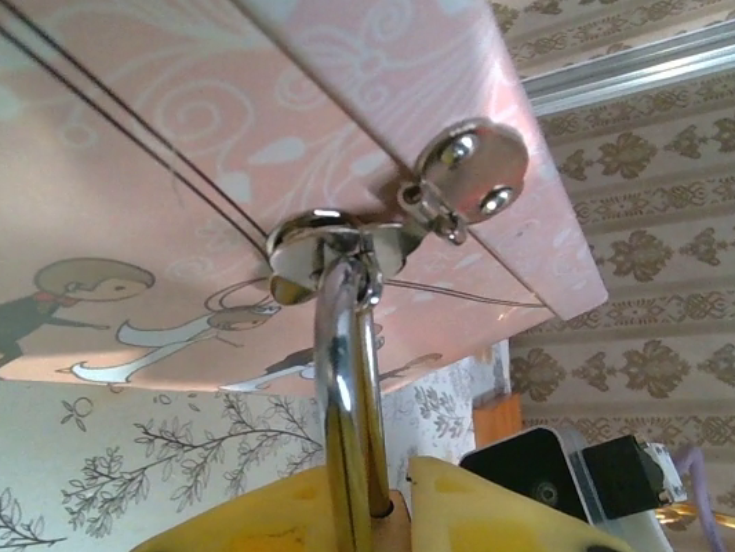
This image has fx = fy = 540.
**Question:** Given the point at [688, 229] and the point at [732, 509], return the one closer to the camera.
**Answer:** point at [732, 509]

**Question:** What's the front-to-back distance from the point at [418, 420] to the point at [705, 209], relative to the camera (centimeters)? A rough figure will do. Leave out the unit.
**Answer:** 27

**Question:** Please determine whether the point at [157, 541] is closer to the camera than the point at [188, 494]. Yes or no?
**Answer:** Yes.

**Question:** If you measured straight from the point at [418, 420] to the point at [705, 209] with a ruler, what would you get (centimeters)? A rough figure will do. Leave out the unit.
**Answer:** 49

